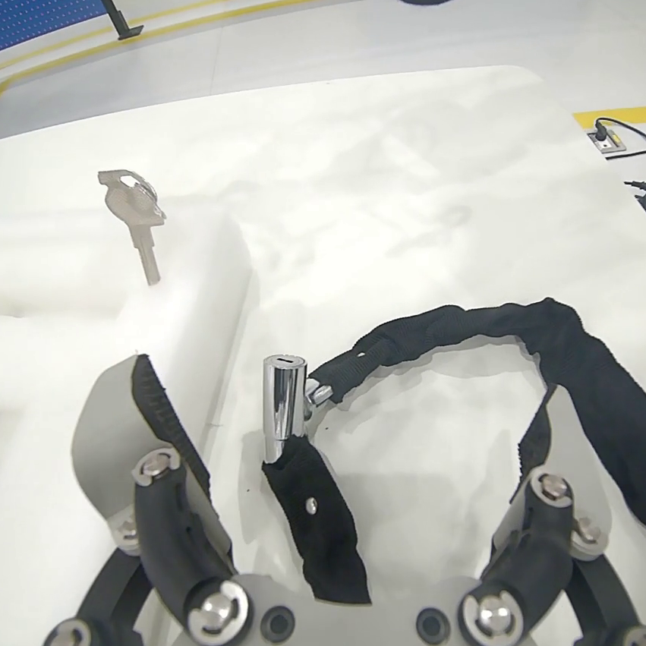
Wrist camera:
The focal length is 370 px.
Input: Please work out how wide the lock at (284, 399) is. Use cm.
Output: Roughly 1.9 cm.
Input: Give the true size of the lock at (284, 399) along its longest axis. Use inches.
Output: Roughly 1.5 in.
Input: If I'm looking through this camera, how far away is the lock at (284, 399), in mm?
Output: Roughly 156 mm.
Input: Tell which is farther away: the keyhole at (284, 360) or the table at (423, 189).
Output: The table.
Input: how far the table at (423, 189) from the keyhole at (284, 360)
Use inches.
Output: Roughly 7.5 in.
